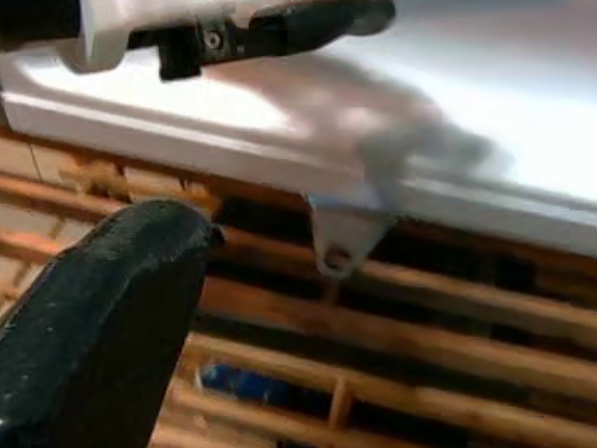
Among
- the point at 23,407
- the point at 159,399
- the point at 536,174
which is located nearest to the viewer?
the point at 23,407

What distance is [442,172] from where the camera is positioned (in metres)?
0.286

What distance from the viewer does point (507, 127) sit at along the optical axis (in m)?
0.303

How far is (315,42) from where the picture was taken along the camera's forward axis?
22.6 cm

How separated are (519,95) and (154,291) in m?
0.283

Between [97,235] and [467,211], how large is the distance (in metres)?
0.233

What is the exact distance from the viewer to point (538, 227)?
287 millimetres

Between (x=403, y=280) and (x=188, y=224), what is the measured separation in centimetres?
21.1

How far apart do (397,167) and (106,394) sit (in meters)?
0.231

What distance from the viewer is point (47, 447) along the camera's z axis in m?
0.061

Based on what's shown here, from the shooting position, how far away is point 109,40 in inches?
6.91

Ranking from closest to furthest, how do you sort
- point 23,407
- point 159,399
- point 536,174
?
point 23,407, point 159,399, point 536,174

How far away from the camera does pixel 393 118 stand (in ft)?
1.006

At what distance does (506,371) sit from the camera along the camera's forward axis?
0.279 m

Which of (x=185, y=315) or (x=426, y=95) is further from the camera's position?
(x=426, y=95)

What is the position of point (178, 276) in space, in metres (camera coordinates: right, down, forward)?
(-0.015, 0.007, 0.088)

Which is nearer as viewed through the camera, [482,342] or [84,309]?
[84,309]

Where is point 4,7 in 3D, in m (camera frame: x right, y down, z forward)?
(-0.073, -0.054, 0.167)

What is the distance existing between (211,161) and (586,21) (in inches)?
9.47

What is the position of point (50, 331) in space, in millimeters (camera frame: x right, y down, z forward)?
(-24, 10, 66)

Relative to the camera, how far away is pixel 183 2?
0.493 feet

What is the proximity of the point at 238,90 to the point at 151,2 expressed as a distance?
0.537 feet

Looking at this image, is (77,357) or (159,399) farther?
(159,399)
